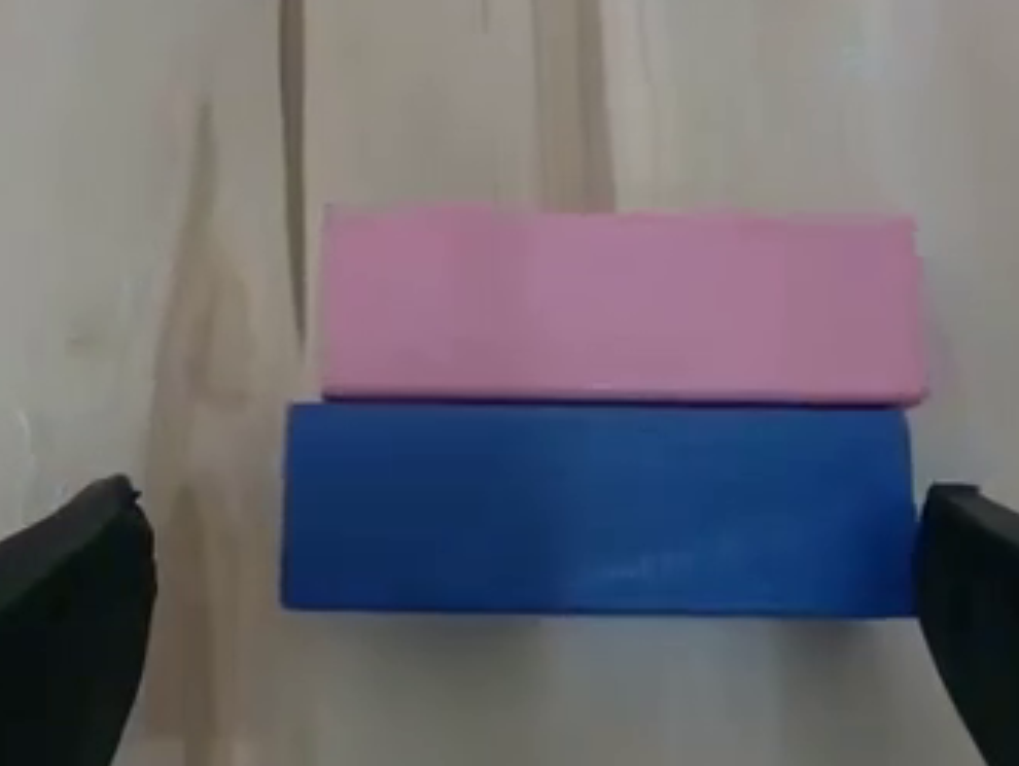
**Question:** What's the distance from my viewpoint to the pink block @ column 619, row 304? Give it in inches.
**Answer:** Approximately 4.8 in.

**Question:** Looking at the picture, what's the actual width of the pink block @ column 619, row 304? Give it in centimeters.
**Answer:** Around 2.3 cm across.

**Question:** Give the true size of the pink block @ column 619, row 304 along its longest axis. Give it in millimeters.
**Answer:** It comes to about 74 mm.

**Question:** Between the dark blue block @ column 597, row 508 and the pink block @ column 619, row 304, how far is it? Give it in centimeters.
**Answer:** They're about 2.5 cm apart.

